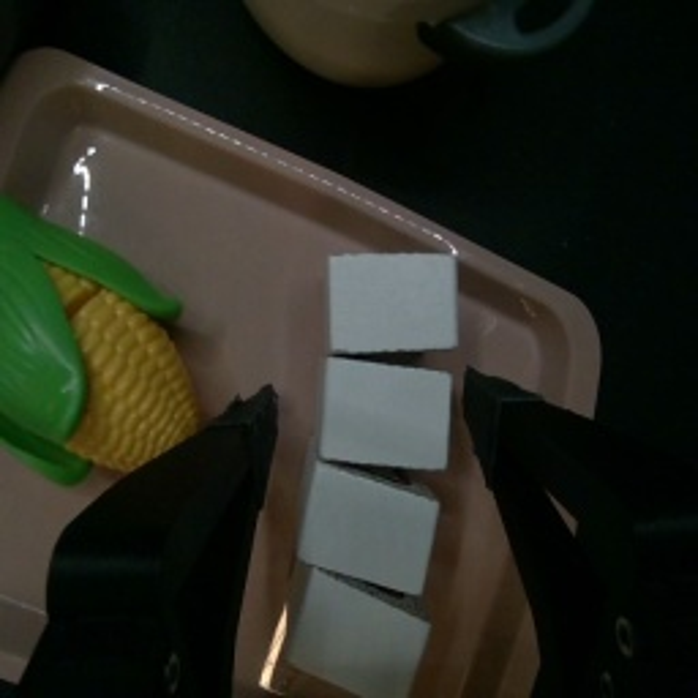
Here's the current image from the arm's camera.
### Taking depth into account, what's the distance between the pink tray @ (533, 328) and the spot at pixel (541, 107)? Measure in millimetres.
Estimated: 67 mm.

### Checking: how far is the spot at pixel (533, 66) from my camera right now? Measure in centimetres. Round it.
It's roughly 17 cm from the lens.

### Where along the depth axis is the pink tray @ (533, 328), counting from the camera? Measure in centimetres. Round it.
Roughly 17 cm from the viewpoint.

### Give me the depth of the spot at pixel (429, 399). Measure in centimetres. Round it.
Looks like 13 cm.

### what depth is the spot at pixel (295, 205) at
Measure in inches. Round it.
I'd estimate 6 in.

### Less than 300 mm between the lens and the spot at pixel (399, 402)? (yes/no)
Yes

